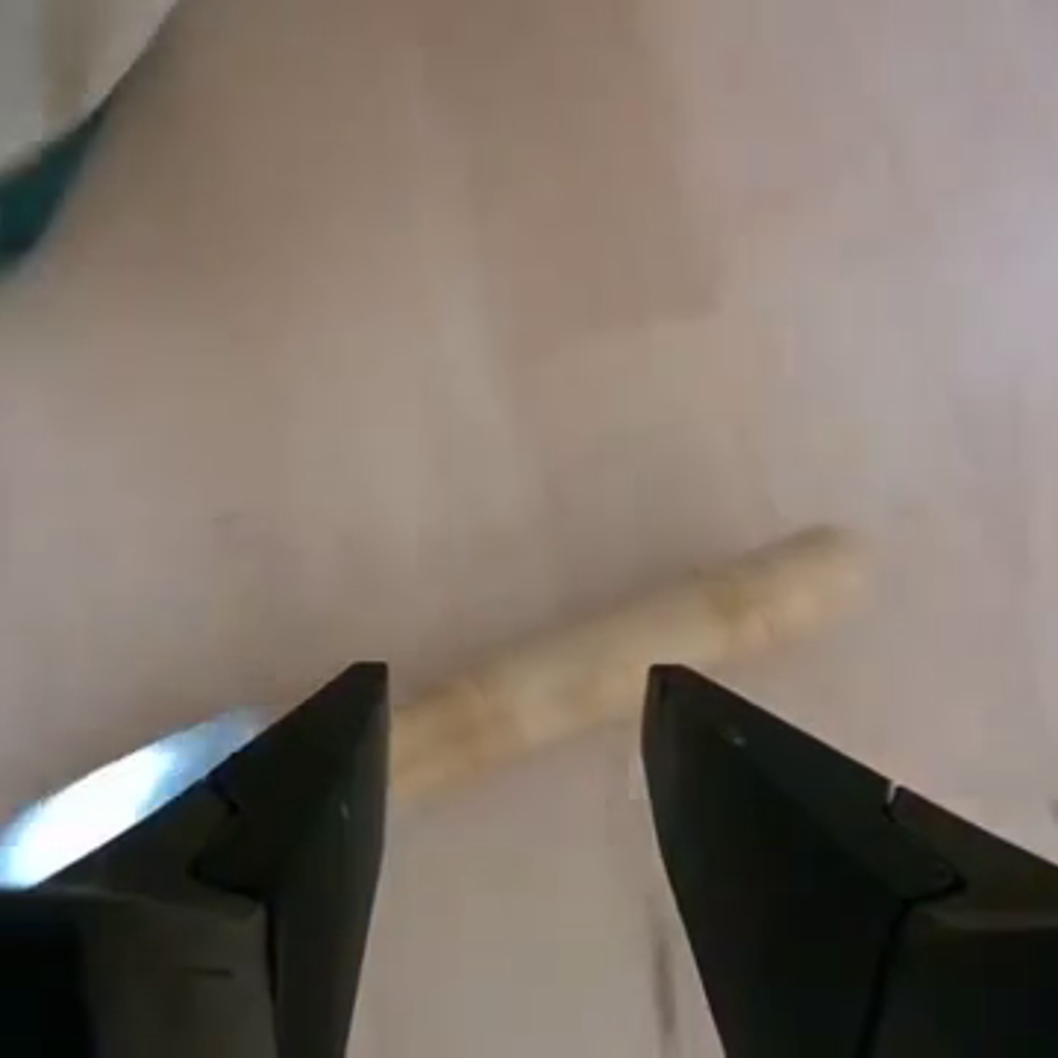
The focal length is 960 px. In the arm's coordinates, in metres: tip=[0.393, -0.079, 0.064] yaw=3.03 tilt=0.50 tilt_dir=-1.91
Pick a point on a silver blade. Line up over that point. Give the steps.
Silver blade: pixel (107, 803)
Spot straight below the gripper: (438, 690)
Gap right in the picture ≈ -0.059 m
Gap up in the picture ≈ -0.020 m
Picture right, in the arm's axes = (cos(yaw), sin(yaw)) = (cos(3.03), sin(3.03)) = (-0.994, 0.111)
Picture up, in the arm's axes = (-sin(yaw), cos(yaw)) = (-0.111, -0.994)
Move = gap right * picture right + gap up * picture up = -0.059 * (-0.994, 0.111) + (-0.020) * (-0.111, -0.994) = (0.061, 0.013) m
Target = tip + move = (0.393, -0.079) + (0.061, 0.013) = (0.454, -0.066) m
Distance to move = sqrt(0.061^2 + 0.013^2) = 0.062 m
Lined up before moving (within 0.02 m)? 0.062 >= 0.02, so no
